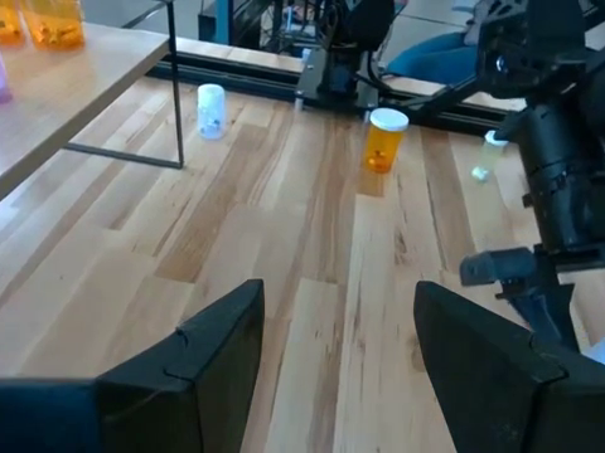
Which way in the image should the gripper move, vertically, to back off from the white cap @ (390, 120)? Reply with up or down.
down
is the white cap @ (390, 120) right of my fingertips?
Yes.
